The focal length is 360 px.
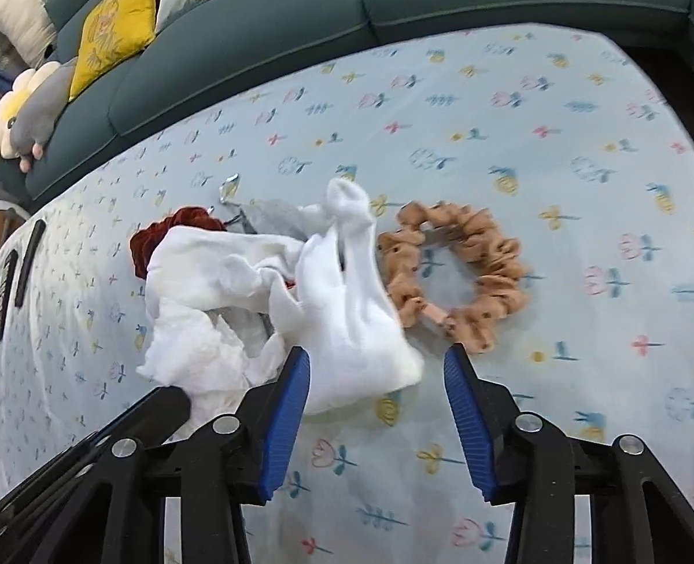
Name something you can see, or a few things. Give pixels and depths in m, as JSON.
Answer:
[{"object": "tan scrunchie", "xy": [454, 272], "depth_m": 0.173}]

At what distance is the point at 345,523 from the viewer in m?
0.146

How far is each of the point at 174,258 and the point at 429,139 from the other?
0.547ft

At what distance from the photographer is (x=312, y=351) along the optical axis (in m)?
0.148

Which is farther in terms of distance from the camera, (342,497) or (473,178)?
(473,178)

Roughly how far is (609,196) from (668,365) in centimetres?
9.6

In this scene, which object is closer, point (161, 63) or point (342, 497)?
point (342, 497)

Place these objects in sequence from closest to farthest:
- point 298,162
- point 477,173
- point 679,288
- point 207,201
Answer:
point 679,288, point 477,173, point 298,162, point 207,201

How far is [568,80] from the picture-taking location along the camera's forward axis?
188 mm

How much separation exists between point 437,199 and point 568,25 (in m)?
0.612

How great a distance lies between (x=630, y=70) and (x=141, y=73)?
97.3 centimetres

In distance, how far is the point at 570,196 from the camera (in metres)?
0.162

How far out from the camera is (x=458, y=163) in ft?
0.640

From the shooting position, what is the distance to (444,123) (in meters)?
0.210

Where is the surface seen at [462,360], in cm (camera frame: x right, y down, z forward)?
(3.6, 2.5, 10.7)

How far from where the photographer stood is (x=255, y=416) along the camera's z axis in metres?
0.088

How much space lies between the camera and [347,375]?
0.140m

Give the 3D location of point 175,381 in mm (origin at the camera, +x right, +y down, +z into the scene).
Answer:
(-80, 46, 148)
